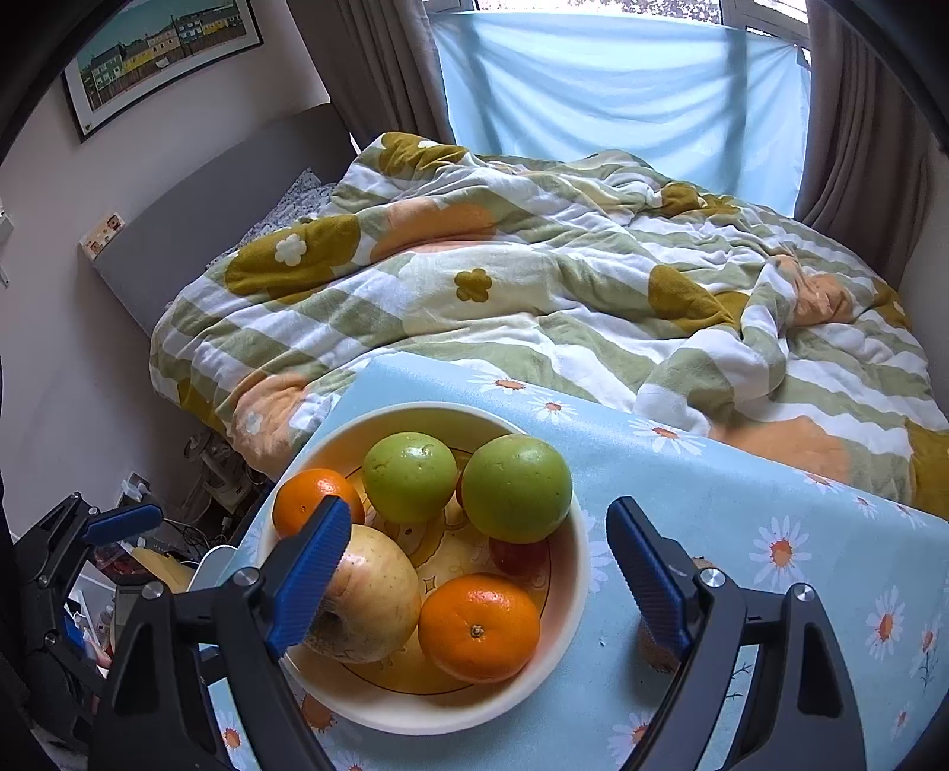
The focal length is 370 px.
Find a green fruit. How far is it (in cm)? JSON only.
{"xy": [515, 483], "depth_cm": 15.8}
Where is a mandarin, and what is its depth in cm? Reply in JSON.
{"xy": [479, 624], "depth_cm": 13.9}
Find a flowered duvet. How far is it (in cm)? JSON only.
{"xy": [604, 279], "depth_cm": 55.1}
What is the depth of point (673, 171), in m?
0.94
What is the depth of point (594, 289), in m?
0.56
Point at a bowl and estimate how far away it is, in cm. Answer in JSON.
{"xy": [397, 694], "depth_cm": 15.3}
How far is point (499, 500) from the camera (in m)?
0.16
